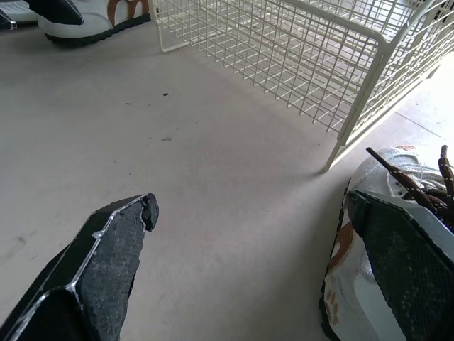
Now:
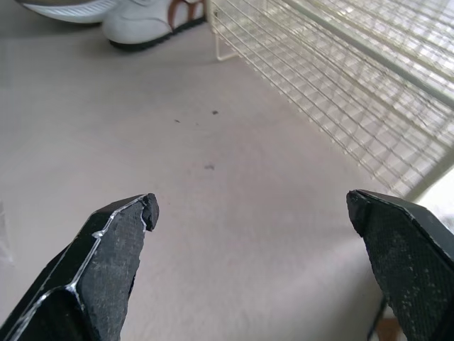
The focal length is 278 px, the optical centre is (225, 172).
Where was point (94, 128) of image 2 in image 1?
[40, 116]
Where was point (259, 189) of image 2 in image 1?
[217, 153]
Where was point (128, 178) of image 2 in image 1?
[84, 157]
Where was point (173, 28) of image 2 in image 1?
[113, 25]
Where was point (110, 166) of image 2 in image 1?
[62, 148]
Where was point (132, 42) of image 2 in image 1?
[73, 36]
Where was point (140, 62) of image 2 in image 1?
[83, 57]
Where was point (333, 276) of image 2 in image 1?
[293, 213]
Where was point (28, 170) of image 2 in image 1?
out of view
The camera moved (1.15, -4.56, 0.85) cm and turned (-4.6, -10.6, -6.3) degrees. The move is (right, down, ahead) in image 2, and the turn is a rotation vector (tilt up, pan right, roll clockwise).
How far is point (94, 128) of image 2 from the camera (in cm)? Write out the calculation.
Match in image 1: (40, 116)
Lens distortion: small
Without the rotation = (40, 116) rotated by (4.6, 10.6, 6.3) degrees = (111, 83)
Disparity in y = 83 - 128 = -45 px
Pixels from centre = 83 - 172 = -89 px
Depth = (focal length × move down - pixels from centre × move ahead) / disparity = (278 × (-4.56) - (-89) × 0.85) / (-45) = (-1267.68 - (-75.65)) / (-45) = -1192.03 / (-45) = 26.5 cm
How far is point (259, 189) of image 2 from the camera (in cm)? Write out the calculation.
Match in image 1: (217, 153)
Lens distortion: small
Without the rotation = (217, 153) rotated by (4.6, 10.6, 6.3) degrees = (272, 132)
Disparity in y = 132 - 189 = -57 px
Pixels from centre = 132 - 172 = -40 px
Depth = (focal length × move down - pixels from centre × move ahead) / disparity = (278 × (-4.56) - (-40) × 0.85) / (-57) = (-1267.68 - (-34)) / (-57) = -1233.68 / (-57) = 21.6 cm
